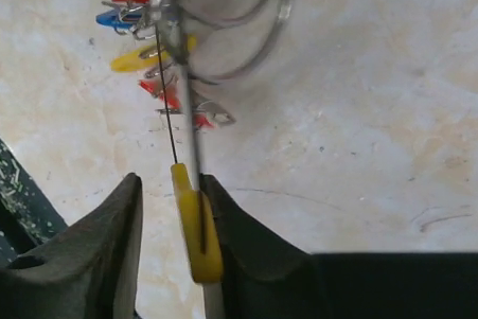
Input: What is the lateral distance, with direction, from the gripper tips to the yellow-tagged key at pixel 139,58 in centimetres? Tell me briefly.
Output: Best guess: 2.0 cm to the left.
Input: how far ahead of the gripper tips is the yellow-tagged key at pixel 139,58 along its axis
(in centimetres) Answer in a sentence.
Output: It's 9.4 cm.
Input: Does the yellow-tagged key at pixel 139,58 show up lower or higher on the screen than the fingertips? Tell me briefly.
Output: In the image, the yellow-tagged key at pixel 139,58 appears higher than the fingertips.
